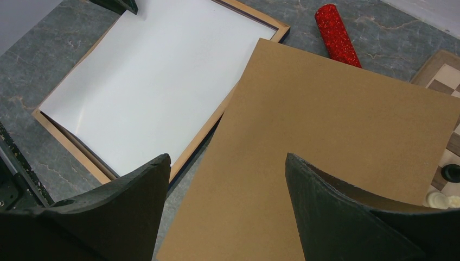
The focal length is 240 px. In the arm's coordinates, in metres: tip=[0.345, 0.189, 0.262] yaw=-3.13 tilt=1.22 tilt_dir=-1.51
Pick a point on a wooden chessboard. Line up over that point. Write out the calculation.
Wooden chessboard: pixel (438, 75)
Where the gripper would land: (249, 189)
Error right in the picture: about 0.302 m
Error up in the picture: about 0.166 m
Picture right, in the arm's axes = (cos(yaw), sin(yaw)) = (cos(-3.13), sin(-3.13)) = (-1.000, -0.012)
Picture up, in the arm's axes = (-sin(yaw), cos(yaw)) = (0.012, -1.000)
Move = error right * picture right + error up * picture up = 0.302 * (-1.000, -0.012) + 0.166 * (0.012, -1.000) = (-0.300, -0.170) m
Target = tip + move = (0.345, 0.189) + (-0.300, -0.170) = (0.045, 0.019) m
Distance to move = sqrt((-0.300)^2 + (-0.170)^2) = 0.345 m
Already lined up (within 0.02 m)? 0.345 >= 0.02, so no
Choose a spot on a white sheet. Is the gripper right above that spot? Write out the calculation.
White sheet: pixel (136, 100)
Where the gripper would land: (249, 189)
Error right in the picture: about -0.222 m
Error up in the picture: about 0.179 m
Picture right, in the arm's axes = (cos(yaw), sin(yaw)) = (cos(-3.13), sin(-3.13)) = (-1.000, -0.012)
Picture up, in the arm's axes = (-sin(yaw), cos(yaw)) = (0.012, -1.000)
Move = error right * picture right + error up * picture up = -0.222 * (-1.000, -0.012) + 0.179 * (0.012, -1.000) = (0.224, -0.176) m
Target = tip + move = (0.345, 0.189) + (0.224, -0.176) = (0.569, 0.013) m
Distance to move = sqrt(0.224^2 + (-0.176)^2) = 0.285 m
Lined up (within 0.02 m)? 0.285 >= 0.02, so no
